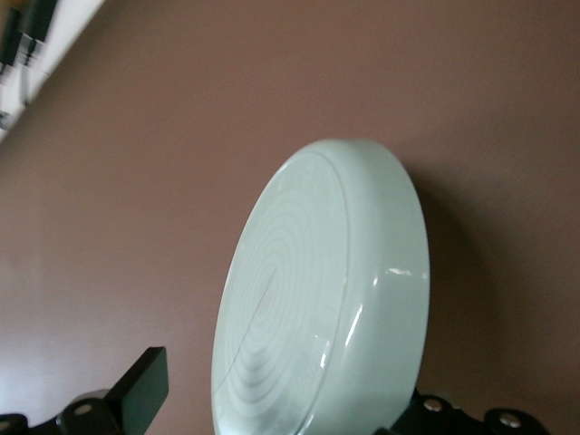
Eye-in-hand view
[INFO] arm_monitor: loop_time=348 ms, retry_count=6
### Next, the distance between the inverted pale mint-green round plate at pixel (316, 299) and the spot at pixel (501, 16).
187 mm

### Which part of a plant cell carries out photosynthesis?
The chloroplast

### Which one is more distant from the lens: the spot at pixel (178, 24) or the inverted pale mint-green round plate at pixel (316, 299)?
the spot at pixel (178, 24)

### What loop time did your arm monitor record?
348 ms

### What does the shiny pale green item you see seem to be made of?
Glossy ceramic or hard plastic

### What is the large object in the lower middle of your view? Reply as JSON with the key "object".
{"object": "round dish or plate, seen from its underside"}

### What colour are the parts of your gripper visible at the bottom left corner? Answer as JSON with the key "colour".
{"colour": "black"}

